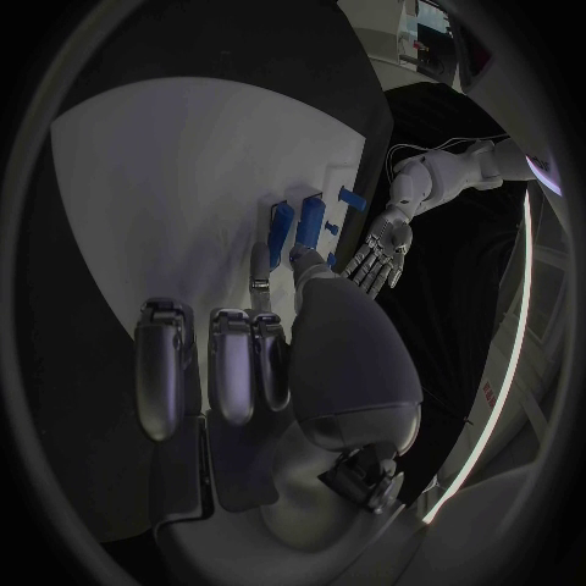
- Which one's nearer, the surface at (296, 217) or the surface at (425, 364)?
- I'd say the surface at (296, 217).
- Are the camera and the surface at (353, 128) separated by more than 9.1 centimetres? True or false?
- True
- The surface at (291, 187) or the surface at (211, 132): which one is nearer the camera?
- Closer: the surface at (211, 132)
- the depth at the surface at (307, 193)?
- The depth is 14.0 centimetres.
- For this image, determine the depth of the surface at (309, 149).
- Maybe 13.6 centimetres.
